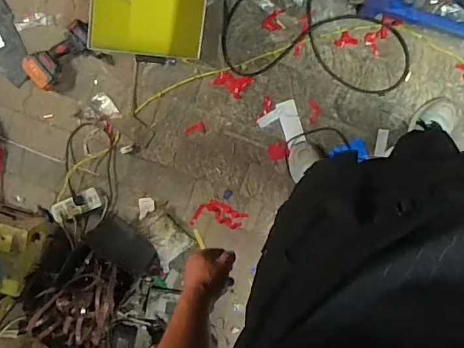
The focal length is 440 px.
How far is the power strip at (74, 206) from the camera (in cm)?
152.9
